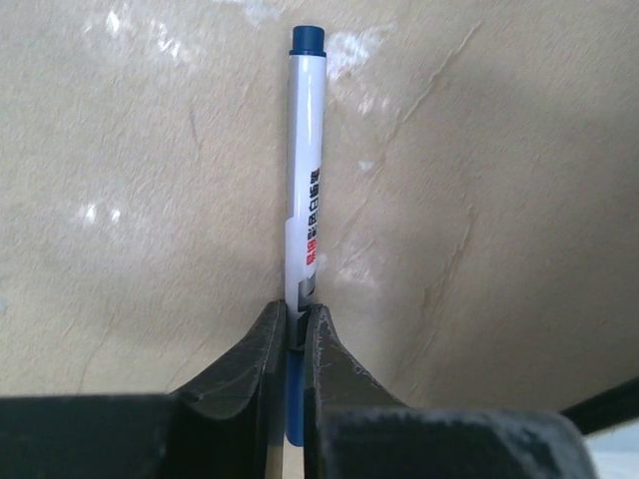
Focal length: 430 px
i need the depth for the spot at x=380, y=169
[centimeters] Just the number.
13.9
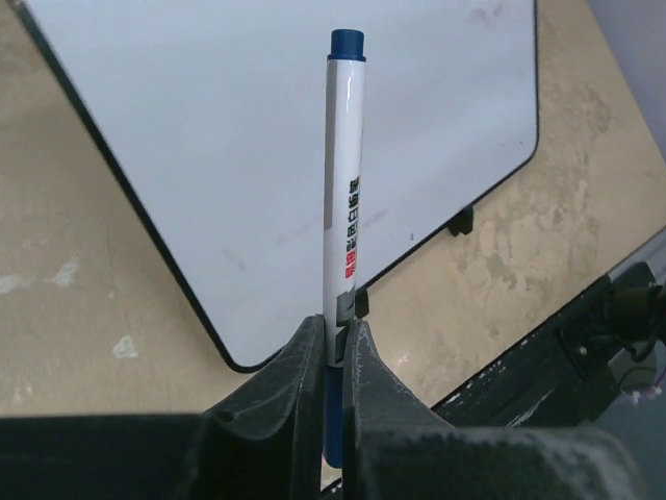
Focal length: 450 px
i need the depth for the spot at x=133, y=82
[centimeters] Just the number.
24.2
